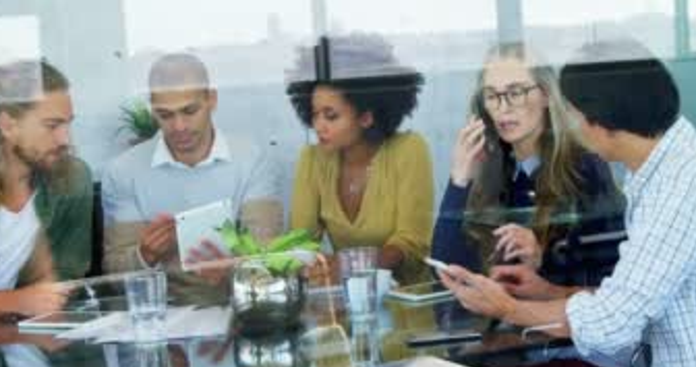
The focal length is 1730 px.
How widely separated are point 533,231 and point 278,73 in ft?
2.92

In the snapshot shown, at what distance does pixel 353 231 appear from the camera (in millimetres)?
4838

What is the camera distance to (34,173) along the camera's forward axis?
4.67 m

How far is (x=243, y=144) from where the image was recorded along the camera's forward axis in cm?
483

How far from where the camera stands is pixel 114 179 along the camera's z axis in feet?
15.5

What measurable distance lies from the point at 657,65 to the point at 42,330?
6.58 feet

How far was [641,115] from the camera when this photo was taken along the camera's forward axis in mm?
3736

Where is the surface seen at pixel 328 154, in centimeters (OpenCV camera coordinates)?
(-5, -8, 488)

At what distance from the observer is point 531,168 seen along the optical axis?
5023 millimetres

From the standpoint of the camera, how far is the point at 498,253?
5.01 meters

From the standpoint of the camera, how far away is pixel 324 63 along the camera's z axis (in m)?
4.91

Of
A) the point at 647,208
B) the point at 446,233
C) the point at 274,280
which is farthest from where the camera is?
the point at 446,233

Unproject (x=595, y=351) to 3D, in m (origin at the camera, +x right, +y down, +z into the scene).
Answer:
(0.55, 0.37, 3.84)

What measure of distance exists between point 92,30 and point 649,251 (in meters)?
1.86

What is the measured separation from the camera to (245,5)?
4.80m

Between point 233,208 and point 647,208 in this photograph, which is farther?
point 233,208

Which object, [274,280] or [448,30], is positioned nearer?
[274,280]

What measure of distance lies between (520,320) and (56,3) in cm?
151

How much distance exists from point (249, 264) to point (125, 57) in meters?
0.78

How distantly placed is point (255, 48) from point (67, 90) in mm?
531

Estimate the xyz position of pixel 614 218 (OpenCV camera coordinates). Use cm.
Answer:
(79, 10, 510)

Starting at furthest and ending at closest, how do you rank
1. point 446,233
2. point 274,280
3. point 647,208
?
1. point 446,233
2. point 274,280
3. point 647,208

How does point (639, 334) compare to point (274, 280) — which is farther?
point (274, 280)
